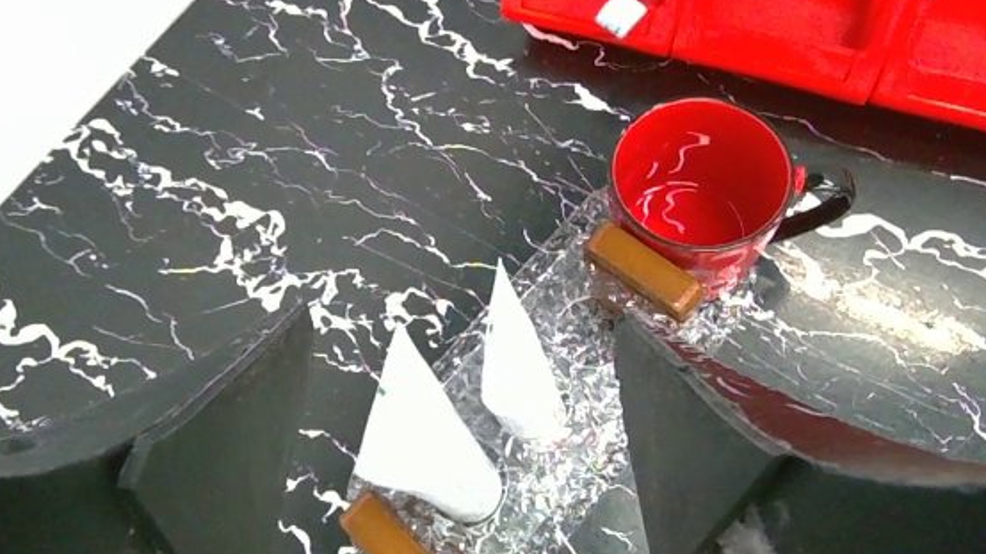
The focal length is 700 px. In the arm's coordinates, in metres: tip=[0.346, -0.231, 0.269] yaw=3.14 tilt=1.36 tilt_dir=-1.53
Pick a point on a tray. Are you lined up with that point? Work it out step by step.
Tray: pixel (565, 488)
Where the gripper would land if lowered vertically: (533, 472)
Gap right in the image ~ 0.013 m
Gap up in the image ~ -0.007 m
Image right, in the arm's axes = (cos(yaw), sin(yaw)) = (cos(3.14), sin(3.14)) = (-1.000, 0.002)
Image up, in the arm's axes = (-sin(yaw), cos(yaw)) = (-0.002, -1.000)
Move = gap right * image right + gap up * image up = 0.013 * (-1.000, 0.002) + (-0.007) * (-0.002, -1.000) = (-0.013, 0.007) m
New position = tip + move = (0.346, -0.231) + (-0.013, 0.007) = (0.333, -0.224) m
Distance to move = sqrt((-0.013)**2 + 0.007**2) = 0.015 m
Lined up (within 0.02 m)? 0.015 < 0.02, so yes
